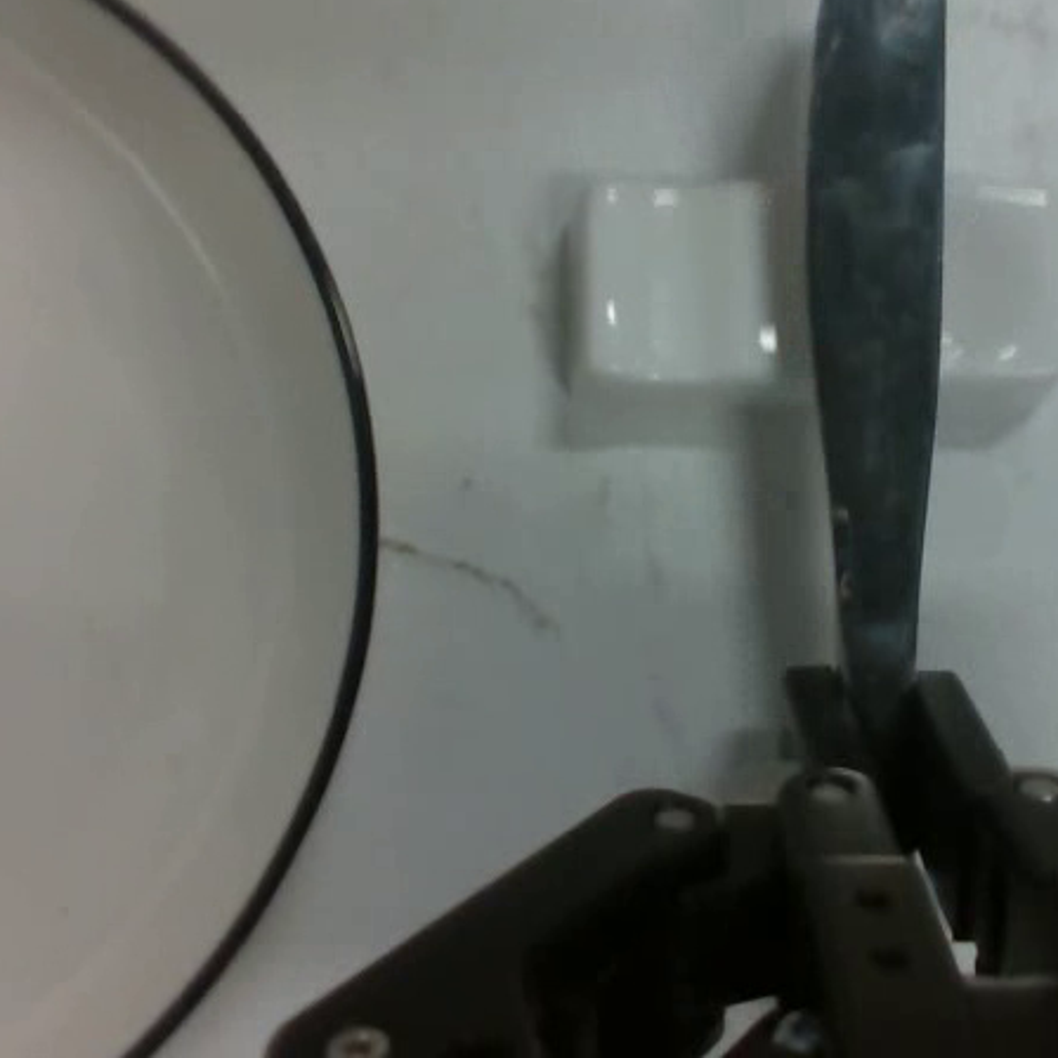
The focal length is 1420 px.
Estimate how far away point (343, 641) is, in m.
0.191
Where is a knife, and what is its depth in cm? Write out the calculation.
Pixel: (877, 348)
Endpoints: (811, 308), (941, 309)
Apparent span = √((941 − 811)² + (309 − 308)²) = 130 px
Real span ≈ 1.6 cm
Depth = focal length × real span ÷ apparent span = 1420 × 1.6 ÷ 130 = 17.5 cm
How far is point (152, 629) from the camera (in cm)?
20.5
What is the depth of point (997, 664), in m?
0.213
